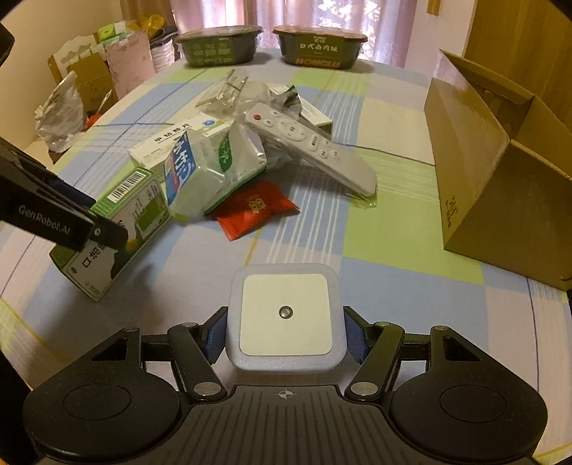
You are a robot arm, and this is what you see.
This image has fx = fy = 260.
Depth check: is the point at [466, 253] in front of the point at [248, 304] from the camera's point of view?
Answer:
no
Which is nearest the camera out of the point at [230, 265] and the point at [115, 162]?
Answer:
point at [230, 265]
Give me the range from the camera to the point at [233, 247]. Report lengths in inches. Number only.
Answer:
8.9
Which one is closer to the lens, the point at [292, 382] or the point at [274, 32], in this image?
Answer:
point at [292, 382]
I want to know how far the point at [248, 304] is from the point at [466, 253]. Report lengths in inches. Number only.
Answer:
8.5
